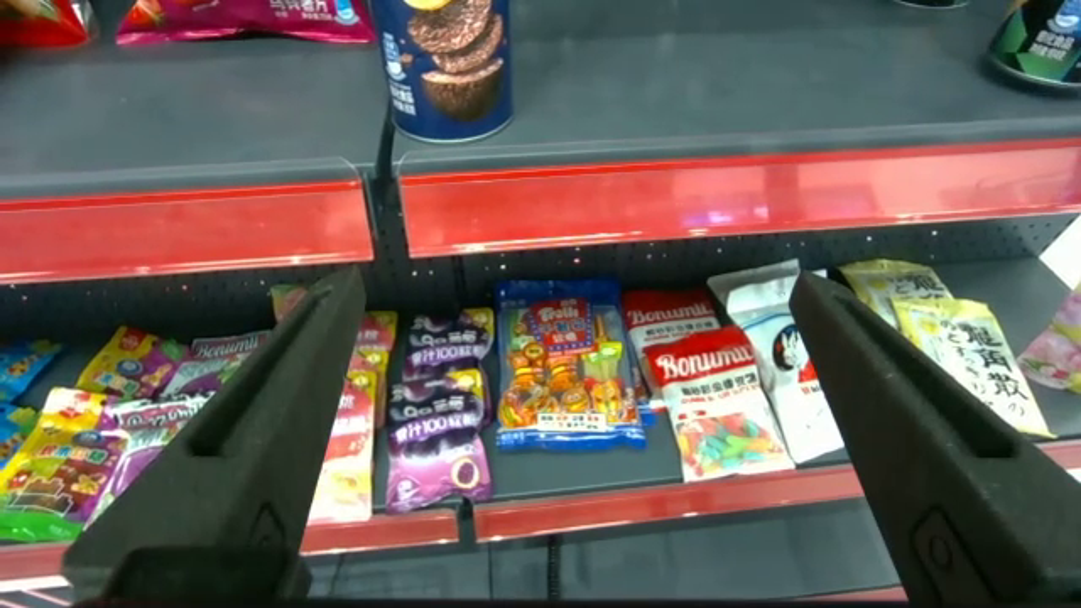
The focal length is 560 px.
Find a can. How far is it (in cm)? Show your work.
Pixel: (445, 36)
Edge pixels: (385, 70), (509, 70)
Apparent size = 509 - 385 = 124 px
Actual size ≈ 5.9 cm
Depth = focal length × actual size / apparent size = 560 × 5.9 / 124 = 26.6 cm
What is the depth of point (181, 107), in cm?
31.8
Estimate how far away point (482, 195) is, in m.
0.269
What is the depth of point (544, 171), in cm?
26.9
